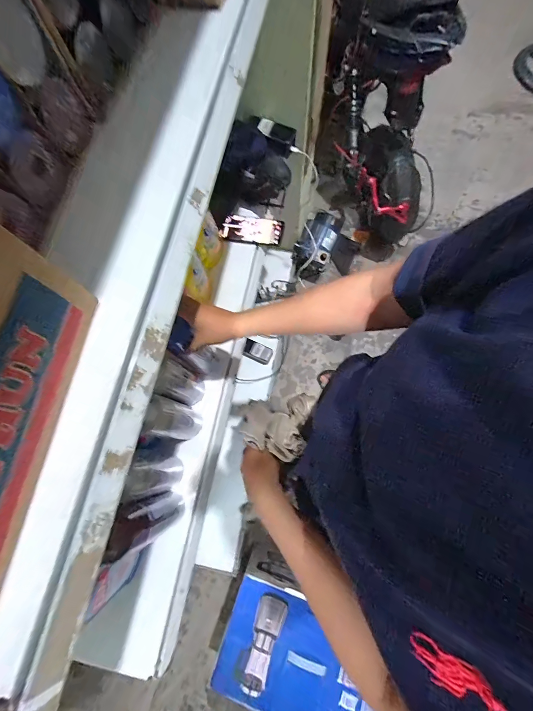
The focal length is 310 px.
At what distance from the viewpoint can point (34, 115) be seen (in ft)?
0.920

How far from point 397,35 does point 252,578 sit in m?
1.474

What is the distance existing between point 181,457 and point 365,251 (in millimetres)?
1211

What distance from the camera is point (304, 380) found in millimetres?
1300

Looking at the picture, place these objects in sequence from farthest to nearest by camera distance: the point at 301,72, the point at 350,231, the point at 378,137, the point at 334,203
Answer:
the point at 334,203 → the point at 350,231 → the point at 378,137 → the point at 301,72

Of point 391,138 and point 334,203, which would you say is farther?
point 334,203

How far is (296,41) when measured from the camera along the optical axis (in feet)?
2.229

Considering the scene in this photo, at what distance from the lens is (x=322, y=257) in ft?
4.092

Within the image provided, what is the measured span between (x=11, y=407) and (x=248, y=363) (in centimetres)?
97.2

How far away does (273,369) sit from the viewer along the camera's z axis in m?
1.209

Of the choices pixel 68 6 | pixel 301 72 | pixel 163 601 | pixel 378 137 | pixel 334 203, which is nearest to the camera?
pixel 68 6

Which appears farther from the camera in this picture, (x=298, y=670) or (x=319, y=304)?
(x=298, y=670)

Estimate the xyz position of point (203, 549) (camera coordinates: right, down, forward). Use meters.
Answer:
(-0.203, 0.622, 1.031)

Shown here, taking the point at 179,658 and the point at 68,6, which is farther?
the point at 179,658

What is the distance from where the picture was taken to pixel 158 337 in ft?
0.998

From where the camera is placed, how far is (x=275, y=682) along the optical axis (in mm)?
769

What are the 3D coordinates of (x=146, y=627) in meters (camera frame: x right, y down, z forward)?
(-0.226, 0.513, 0.613)

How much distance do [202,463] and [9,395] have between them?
0.484m

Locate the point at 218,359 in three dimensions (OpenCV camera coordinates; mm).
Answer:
(-99, 8, 661)

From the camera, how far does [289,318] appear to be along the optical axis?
42.8 cm

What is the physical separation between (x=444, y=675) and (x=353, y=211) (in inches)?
61.56

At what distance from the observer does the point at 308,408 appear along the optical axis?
44.1 cm

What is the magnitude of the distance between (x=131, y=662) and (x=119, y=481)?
52.5 cm
